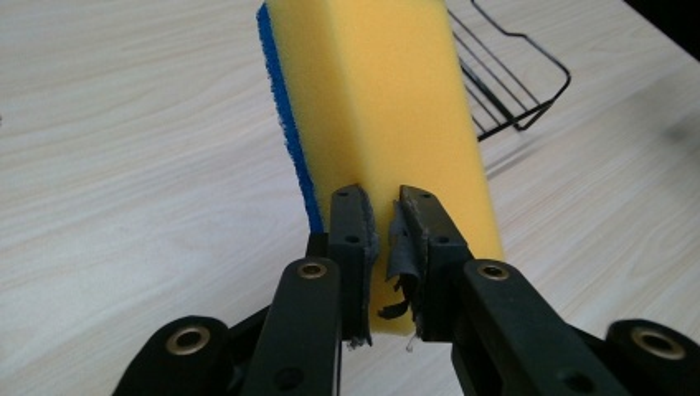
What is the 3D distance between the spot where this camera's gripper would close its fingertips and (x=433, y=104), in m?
0.041

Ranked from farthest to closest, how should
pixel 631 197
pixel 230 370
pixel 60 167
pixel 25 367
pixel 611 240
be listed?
pixel 631 197
pixel 611 240
pixel 60 167
pixel 25 367
pixel 230 370

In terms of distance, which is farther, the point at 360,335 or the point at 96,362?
the point at 96,362

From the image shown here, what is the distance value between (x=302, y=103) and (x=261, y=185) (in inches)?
5.85

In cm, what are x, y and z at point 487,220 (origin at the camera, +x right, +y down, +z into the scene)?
(4.9, 0.8, 12.8)

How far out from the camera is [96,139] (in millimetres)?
246

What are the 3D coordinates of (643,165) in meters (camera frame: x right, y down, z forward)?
(0.283, -0.031, 0.344)

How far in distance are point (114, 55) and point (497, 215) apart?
328mm

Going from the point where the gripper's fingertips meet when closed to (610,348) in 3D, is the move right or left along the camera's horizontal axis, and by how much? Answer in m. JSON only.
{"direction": "right", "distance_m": 0.034}

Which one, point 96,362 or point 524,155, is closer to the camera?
point 96,362

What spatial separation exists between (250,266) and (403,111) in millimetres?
160

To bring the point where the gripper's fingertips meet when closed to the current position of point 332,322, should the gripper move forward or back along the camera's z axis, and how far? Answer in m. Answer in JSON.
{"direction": "back", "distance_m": 0.055}

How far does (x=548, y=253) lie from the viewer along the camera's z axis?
0.276 metres

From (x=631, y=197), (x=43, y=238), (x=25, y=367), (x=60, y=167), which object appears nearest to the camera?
(x=25, y=367)

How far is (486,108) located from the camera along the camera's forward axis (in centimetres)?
34.0

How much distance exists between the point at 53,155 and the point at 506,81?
15.26 inches

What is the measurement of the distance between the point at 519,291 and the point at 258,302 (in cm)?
18.2

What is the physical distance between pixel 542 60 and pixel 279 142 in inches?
12.12

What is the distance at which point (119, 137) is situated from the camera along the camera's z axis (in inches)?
9.85

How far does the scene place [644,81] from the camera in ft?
1.347

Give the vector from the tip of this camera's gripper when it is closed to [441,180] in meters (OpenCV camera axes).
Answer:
(0.020, -0.013, 0.002)

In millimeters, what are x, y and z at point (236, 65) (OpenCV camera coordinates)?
(-96, -112, 301)

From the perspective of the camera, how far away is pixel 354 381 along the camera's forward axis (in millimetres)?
209

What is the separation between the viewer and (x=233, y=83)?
291 millimetres

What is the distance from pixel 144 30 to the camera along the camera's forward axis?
29.8 centimetres

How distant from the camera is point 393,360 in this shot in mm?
219

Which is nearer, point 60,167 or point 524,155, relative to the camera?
point 60,167
